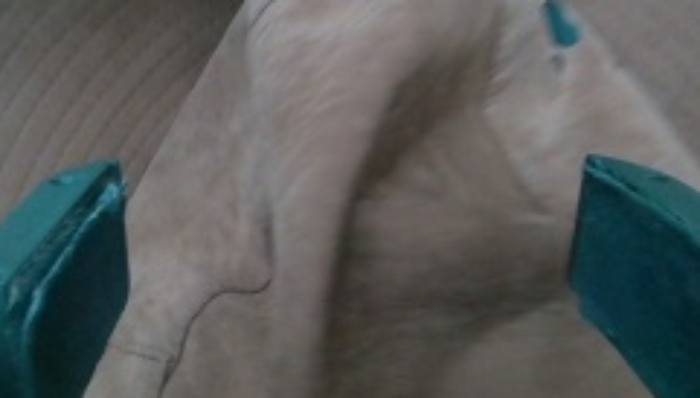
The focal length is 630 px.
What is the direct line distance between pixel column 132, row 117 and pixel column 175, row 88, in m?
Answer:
0.018 metres
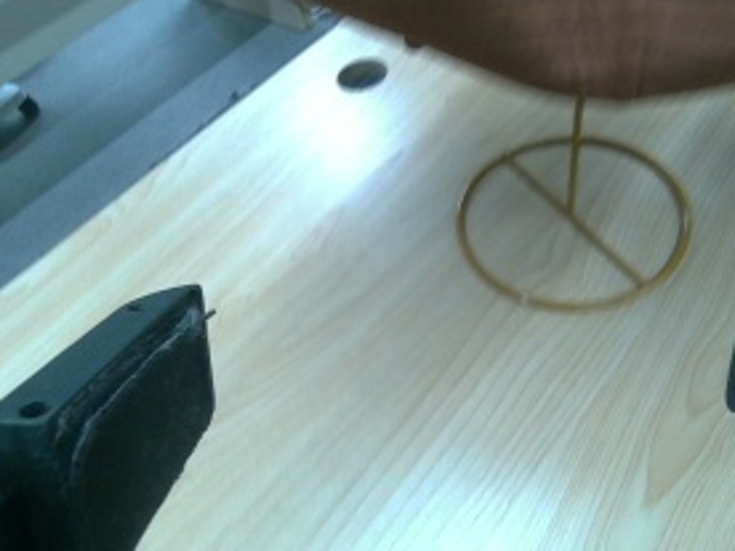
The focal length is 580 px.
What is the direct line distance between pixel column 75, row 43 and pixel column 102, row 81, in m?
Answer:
0.298 metres
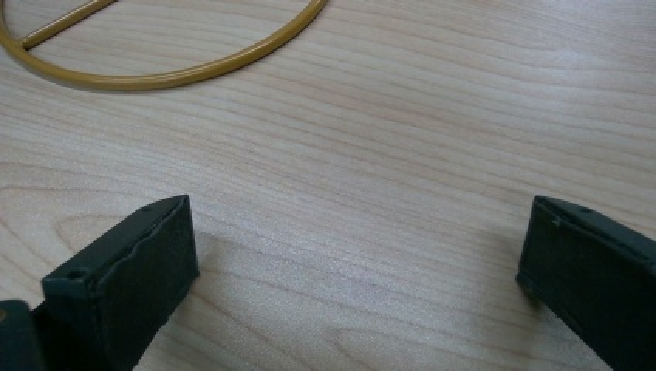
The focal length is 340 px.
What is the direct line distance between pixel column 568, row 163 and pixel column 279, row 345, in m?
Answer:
0.129 metres
